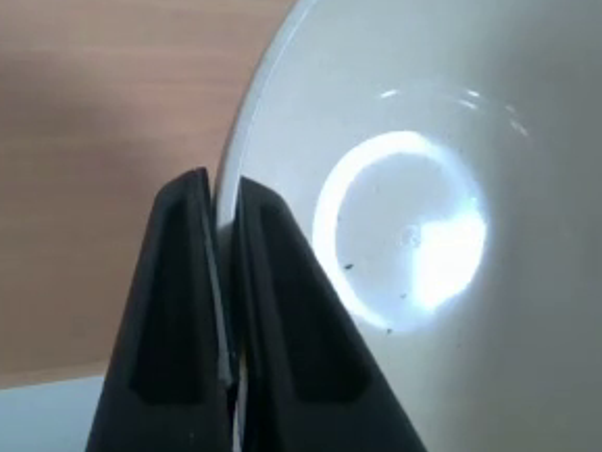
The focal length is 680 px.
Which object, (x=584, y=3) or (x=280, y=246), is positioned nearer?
(x=280, y=246)

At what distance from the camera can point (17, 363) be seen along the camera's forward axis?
0.768 ft

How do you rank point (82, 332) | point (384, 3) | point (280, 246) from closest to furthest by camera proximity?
1. point (280, 246)
2. point (384, 3)
3. point (82, 332)

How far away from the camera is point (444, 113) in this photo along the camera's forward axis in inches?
7.03

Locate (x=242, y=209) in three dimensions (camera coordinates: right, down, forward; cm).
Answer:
(-0.9, -0.3, 10.8)

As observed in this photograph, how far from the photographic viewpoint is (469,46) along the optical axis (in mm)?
168

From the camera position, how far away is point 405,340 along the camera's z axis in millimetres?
184

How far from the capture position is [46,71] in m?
0.269

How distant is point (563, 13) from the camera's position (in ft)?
0.542

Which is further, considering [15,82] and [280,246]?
[15,82]

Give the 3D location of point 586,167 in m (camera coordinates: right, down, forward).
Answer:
(0.070, -0.015, 0.187)

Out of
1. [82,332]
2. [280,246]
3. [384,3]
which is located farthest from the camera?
[82,332]

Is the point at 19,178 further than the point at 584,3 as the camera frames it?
Yes

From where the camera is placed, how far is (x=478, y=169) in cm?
18.6

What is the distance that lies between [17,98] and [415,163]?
0.168 meters

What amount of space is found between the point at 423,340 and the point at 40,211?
0.155 meters

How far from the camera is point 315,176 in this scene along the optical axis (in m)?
0.166

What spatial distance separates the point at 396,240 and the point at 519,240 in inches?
1.32

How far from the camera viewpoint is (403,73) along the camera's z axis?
16.7 centimetres

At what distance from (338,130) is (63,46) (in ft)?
0.533

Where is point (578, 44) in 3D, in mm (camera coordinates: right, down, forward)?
(62, -42, 171)

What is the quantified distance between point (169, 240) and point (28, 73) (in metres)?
0.201
